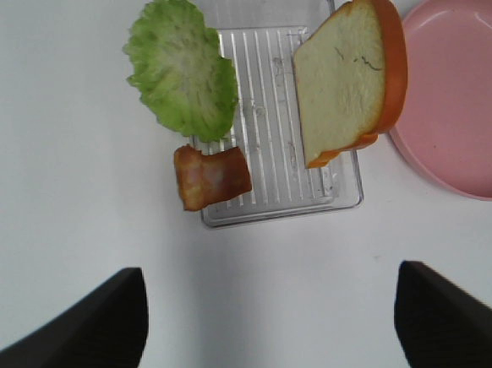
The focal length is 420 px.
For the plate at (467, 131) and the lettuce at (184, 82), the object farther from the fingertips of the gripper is the plate.
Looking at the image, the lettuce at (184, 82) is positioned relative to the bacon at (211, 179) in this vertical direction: up.
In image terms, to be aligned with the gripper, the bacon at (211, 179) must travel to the right.
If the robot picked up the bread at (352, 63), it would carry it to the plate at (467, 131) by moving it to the right in the frame.
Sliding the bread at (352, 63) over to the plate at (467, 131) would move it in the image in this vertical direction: down.
